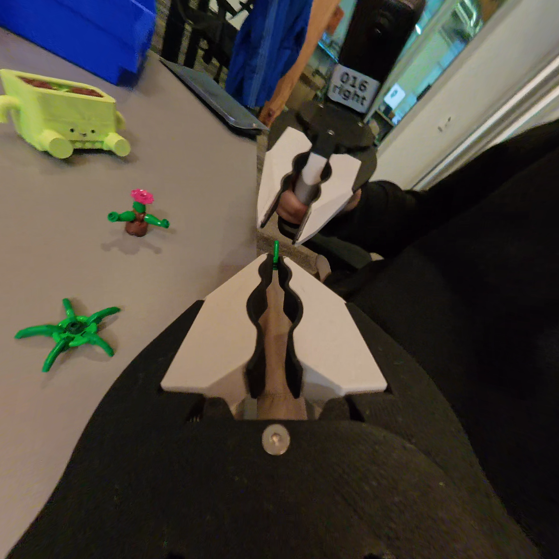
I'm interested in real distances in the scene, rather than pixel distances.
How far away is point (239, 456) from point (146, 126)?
36.3 cm

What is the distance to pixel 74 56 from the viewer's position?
0.893 feet

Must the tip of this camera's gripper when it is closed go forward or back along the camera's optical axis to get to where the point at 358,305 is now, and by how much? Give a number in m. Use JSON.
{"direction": "forward", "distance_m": 0.086}

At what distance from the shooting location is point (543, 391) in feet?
0.46

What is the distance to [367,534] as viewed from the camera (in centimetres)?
3.9

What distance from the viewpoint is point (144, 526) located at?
3.9 centimetres

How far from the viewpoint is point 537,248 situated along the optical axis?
6.70 inches

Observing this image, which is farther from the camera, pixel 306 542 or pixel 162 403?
pixel 162 403

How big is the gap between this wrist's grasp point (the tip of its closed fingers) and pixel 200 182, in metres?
0.19

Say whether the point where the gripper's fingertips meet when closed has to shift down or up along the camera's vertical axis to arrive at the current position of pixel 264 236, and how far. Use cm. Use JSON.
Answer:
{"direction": "up", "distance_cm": 4.5}

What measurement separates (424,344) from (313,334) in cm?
15.6

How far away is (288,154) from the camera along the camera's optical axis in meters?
0.18

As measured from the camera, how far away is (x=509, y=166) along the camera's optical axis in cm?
24.4

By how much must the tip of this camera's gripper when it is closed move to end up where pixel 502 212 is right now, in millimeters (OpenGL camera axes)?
(192, 43, -49)

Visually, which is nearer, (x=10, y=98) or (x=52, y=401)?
(x=52, y=401)

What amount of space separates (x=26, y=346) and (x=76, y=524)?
0.13 meters

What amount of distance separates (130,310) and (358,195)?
0.816 feet

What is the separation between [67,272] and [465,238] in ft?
1.05

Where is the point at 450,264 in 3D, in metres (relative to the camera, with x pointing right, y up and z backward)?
(0.157, 0.014, -0.215)

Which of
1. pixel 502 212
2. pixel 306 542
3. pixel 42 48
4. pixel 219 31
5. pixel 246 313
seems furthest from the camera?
pixel 219 31

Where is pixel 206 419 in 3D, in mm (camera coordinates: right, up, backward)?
(-18, -34, -57)

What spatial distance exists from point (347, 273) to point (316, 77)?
6.20 m

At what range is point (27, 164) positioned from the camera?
17.8cm

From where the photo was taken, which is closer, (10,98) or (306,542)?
(306,542)

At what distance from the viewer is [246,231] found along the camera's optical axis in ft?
0.91

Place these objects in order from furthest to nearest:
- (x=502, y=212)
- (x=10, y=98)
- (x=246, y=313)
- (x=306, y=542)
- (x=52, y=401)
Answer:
(x=502, y=212) > (x=10, y=98) > (x=52, y=401) > (x=246, y=313) > (x=306, y=542)

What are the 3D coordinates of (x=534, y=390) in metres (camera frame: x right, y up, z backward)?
(0.154, -0.067, -0.141)
